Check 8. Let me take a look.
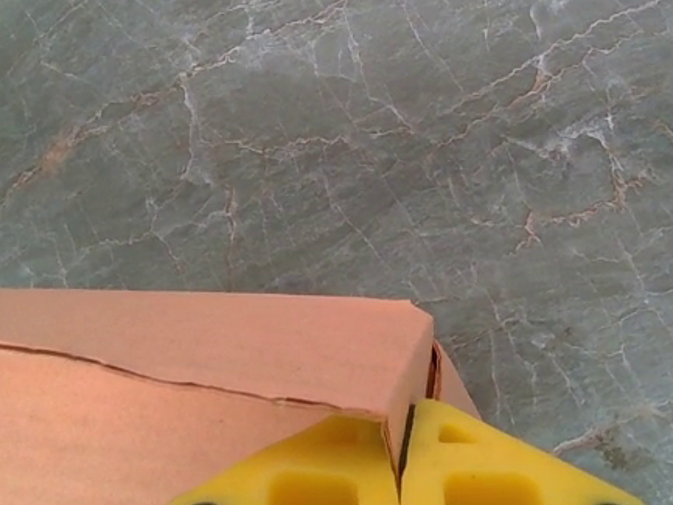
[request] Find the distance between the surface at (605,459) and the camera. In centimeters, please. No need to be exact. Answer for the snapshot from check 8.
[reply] 18 centimeters
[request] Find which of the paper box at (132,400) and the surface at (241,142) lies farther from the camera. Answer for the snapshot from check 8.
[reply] The surface at (241,142)
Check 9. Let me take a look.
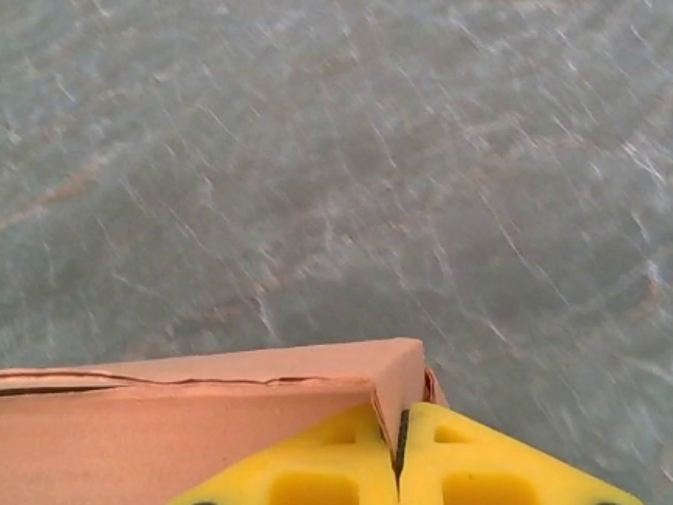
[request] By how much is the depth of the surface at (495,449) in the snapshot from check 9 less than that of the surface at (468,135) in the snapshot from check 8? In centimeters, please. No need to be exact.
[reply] 13 centimeters
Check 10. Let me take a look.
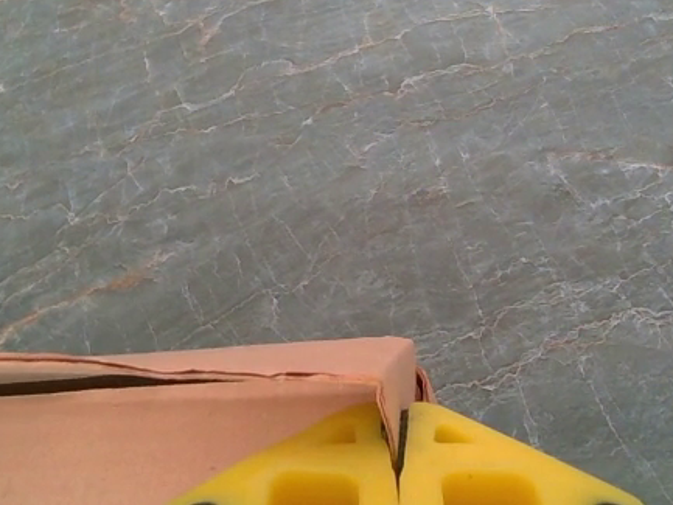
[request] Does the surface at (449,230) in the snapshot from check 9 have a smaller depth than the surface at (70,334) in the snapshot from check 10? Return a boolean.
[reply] True
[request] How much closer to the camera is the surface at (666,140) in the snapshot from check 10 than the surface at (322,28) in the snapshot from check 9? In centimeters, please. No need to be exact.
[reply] 4 centimeters
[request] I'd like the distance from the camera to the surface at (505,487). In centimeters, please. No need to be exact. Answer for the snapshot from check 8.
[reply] 7 centimeters
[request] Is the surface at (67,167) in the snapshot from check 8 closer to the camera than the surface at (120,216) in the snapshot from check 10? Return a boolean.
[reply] True
